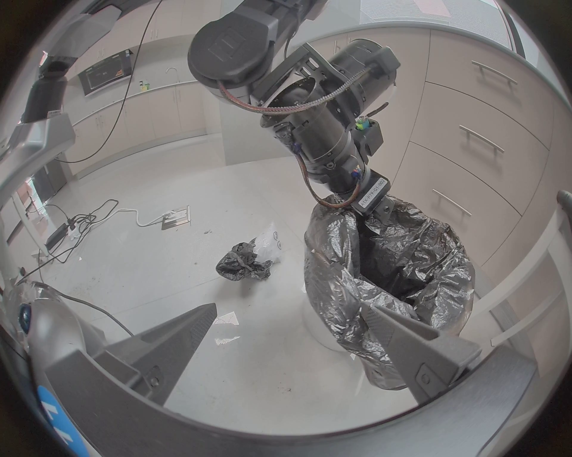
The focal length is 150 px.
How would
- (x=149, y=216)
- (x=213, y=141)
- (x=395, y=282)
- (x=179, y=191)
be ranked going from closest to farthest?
(x=395, y=282) < (x=149, y=216) < (x=179, y=191) < (x=213, y=141)

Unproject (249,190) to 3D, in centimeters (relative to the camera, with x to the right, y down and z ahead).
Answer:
(-17.4, -17.9, 70.3)

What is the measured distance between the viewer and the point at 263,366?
0.766 ft

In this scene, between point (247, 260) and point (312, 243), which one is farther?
point (247, 260)

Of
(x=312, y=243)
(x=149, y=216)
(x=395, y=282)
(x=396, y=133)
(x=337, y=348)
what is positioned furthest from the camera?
(x=149, y=216)

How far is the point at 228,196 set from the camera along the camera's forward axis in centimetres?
65.9

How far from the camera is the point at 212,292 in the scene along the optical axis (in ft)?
1.121

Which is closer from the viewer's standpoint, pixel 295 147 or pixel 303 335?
pixel 295 147

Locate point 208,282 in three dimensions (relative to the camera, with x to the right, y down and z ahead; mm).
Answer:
(-199, 139, 358)

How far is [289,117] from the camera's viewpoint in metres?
0.092

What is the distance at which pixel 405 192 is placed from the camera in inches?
19.20

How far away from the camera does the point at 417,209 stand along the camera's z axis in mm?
210

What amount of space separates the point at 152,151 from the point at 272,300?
84.78 inches

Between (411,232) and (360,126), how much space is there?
0.608 feet

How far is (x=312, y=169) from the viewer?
141mm

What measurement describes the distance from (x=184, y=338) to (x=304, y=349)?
300 mm

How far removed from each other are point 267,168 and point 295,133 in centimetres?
87.8

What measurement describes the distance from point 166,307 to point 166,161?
129.2 cm

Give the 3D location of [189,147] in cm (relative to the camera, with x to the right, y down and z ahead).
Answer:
(-99.5, -83.0, 131.1)

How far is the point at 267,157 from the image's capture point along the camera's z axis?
1.039 meters

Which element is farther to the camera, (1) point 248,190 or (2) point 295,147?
(1) point 248,190

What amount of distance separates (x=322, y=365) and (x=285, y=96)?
1.326 feet

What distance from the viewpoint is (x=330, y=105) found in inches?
3.91
